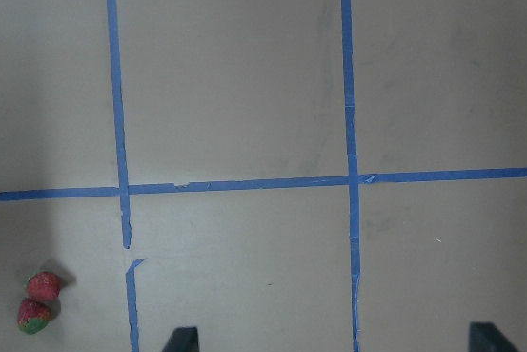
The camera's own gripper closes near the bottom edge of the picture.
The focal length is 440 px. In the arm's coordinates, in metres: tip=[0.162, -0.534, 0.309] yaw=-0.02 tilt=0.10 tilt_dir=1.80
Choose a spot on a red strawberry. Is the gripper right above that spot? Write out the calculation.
Red strawberry: pixel (34, 317)
Where the gripper would land: (319, 227)
Gap right in the image: about -0.298 m
Gap up in the image: about -0.088 m
Image right, in the arm's axes = (cos(yaw), sin(yaw)) = (cos(-0.02), sin(-0.02)) = (1.000, -0.020)
Image up, in the arm's axes = (-sin(yaw), cos(yaw)) = (0.020, 1.000)
Move = gap right * image right + gap up * image up = -0.298 * (1.000, -0.020) + (-0.088) * (0.020, 1.000) = (-0.300, -0.082) m
New position = tip + move = (0.162, -0.534) + (-0.300, -0.082) = (-0.138, -0.616) m
Distance to move = sqrt((-0.300)^2 + (-0.082)^2) = 0.311 m
Lined up (within 0.02 m)? 0.311 >= 0.02, so no
